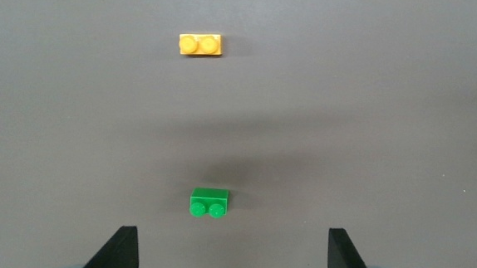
With y growing downward, would a filter keeping objects whose y is greater than the y of the yellow block located at (192, 43) keep the green brick located at (211, 201)?
yes
Scanning the camera image from right to left, does the yellow block located at (192, 43) show up earlier than the gripper?
no
Could a small rightward step, from the camera's view, help line the gripper up with the yellow block located at (192, 43)?
no
